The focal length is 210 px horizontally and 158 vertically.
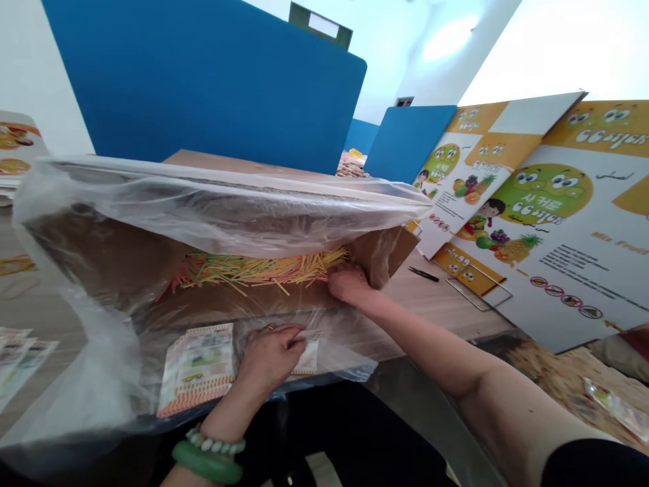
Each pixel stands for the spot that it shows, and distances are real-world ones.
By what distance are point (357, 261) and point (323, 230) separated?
0.942 feet

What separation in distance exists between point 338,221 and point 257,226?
0.077 m

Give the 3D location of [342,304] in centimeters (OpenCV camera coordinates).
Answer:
(3.9, 17.3, 44.9)

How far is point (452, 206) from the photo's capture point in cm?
66.3

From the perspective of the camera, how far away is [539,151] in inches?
17.64

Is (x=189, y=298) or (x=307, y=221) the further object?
(x=189, y=298)

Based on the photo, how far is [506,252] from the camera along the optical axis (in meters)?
0.537

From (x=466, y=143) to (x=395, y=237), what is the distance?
608mm

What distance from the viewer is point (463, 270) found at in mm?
647

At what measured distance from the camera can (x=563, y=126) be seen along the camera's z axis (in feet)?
1.353

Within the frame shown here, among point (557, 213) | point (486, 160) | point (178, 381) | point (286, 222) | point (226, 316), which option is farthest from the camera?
point (486, 160)

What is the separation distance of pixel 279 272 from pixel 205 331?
195 millimetres

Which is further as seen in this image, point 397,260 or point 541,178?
point 541,178

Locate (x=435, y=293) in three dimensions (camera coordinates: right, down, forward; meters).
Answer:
(0.318, 0.188, 0.577)

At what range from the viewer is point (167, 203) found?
0.520 feet

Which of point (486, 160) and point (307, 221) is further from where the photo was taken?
point (486, 160)

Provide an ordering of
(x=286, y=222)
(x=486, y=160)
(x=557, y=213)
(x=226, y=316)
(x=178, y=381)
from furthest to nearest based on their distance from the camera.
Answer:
(x=486, y=160) → (x=557, y=213) → (x=226, y=316) → (x=178, y=381) → (x=286, y=222)

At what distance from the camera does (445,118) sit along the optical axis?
39.80 inches

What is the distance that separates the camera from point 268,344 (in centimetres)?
30.6

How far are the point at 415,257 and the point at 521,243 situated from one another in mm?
321

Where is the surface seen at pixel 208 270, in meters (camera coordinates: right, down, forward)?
(-0.243, 0.077, 0.469)

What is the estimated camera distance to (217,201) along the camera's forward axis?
0.551 feet

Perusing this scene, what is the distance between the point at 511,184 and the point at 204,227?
2.335 ft
